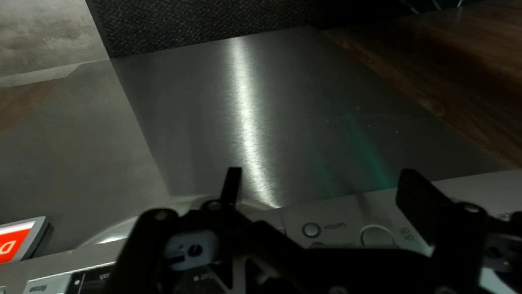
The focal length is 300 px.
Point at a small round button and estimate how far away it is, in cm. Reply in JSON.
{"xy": [311, 230], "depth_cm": 21.1}
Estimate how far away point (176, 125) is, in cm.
40.1
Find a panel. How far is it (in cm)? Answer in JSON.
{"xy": [342, 212], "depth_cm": 22.1}
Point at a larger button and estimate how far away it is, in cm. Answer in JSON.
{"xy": [376, 236], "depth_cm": 20.4}
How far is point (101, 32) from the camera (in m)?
0.790
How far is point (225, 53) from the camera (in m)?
0.649
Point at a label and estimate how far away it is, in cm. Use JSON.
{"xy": [407, 234], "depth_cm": 20.4}
